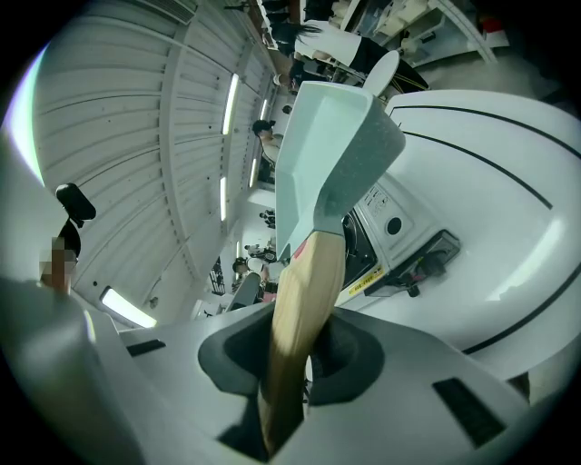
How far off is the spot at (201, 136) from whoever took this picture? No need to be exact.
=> Maybe 7 feet.
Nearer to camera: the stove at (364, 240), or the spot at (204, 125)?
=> Going with the stove at (364, 240).
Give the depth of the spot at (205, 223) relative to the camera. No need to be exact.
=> Looks like 12 feet.
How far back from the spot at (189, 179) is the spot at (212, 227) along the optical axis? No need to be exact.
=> by 6 feet
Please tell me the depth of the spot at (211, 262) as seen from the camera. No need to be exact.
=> The camera is 13 feet from the spot at (211, 262).
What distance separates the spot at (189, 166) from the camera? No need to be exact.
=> Somewhere near 7 feet.
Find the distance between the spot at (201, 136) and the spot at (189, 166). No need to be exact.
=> 2 feet or so.
